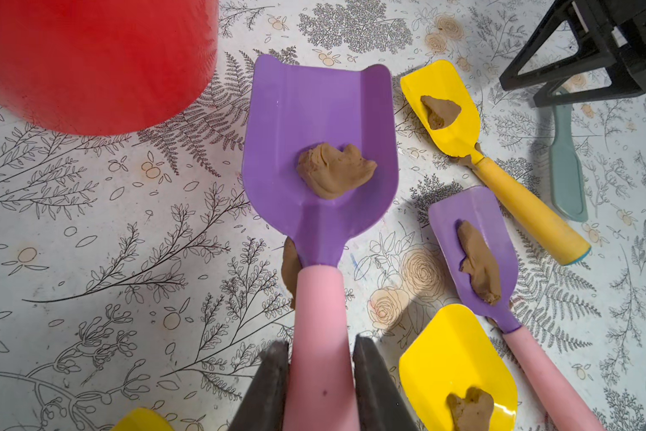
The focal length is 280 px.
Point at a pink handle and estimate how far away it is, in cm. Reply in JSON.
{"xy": [577, 423], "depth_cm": 18.0}
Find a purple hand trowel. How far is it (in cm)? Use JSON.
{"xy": [310, 105], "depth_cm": 14.8}
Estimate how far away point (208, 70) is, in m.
0.220
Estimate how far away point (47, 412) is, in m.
0.144
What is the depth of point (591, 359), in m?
0.229
